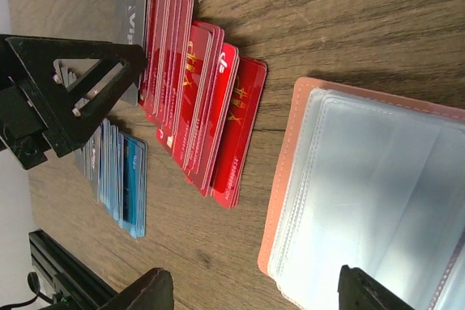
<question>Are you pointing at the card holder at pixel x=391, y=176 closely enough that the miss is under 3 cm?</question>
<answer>no</answer>
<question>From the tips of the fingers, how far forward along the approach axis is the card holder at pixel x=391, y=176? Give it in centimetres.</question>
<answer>3.0 cm</answer>
